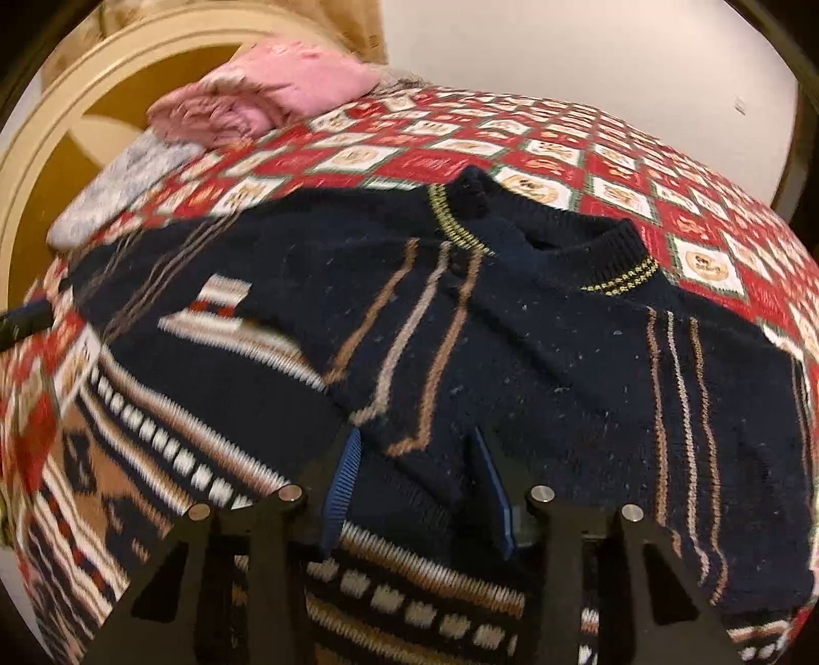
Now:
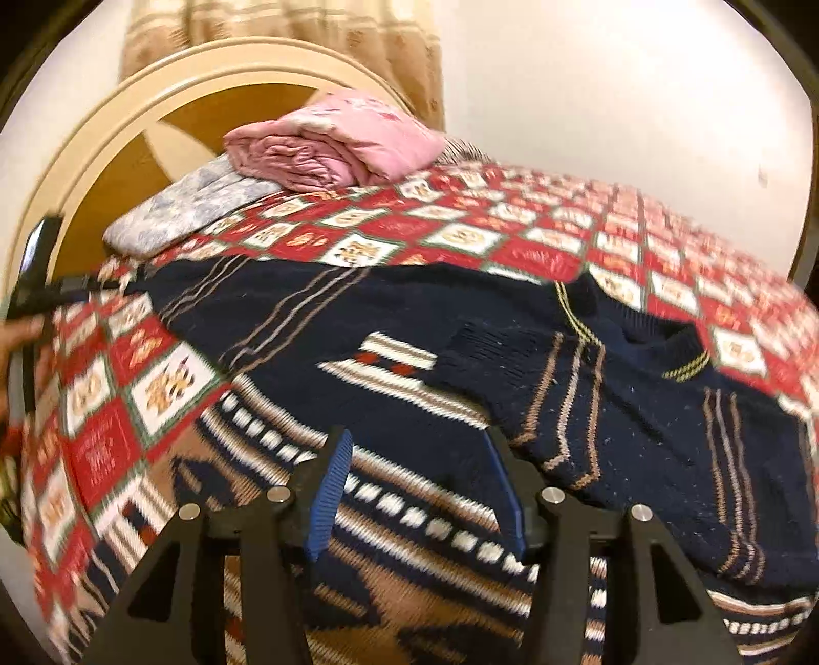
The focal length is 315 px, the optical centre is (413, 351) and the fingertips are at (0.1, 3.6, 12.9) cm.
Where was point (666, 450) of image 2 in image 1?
[569, 400]
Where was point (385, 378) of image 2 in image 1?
[210, 323]
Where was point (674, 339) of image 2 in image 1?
[601, 240]
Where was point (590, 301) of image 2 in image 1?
[479, 199]
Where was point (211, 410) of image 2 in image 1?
[85, 383]
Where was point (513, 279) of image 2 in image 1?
[383, 189]
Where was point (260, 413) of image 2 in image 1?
[112, 378]
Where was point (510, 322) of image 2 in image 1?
[363, 236]
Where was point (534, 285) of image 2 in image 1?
[404, 191]
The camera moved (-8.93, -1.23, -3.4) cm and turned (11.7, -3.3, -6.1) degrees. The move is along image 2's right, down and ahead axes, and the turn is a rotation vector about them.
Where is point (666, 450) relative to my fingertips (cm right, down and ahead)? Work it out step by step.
Match in image 1: (569, 400)
Lens distortion: too large to triangulate
Depth ~ 14.3 cm
Right of the camera ~ 16.0 cm
Down from the camera ~ 6.2 cm
Offset = (right, down, depth) - fingertips = (16.0, 6.2, 14.3) - (0.1, 3.6, 12.9) = (15.9, 2.6, 1.4) cm
Would closing now pinch that exact spot? no
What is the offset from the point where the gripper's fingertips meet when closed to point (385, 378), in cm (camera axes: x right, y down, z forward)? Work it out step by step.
Match in image 1: (210, 323)
Lens distortion: too large to triangulate
Depth ~ 19.3 cm
Right of the camera = (x - centre x) * depth / focal length = (385 - 413) * 19.3 / 315 = -1.7 cm
Down from the camera = (y - centre y) * depth / focal length = (378 - 351) * 19.3 / 315 = 1.7 cm
Offset = (right, down, depth) - fingertips = (-1.7, 1.7, 19.3) - (0.1, 3.6, 12.9) = (-1.8, -1.9, 6.4) cm
Would closing now pinch that exact spot? no
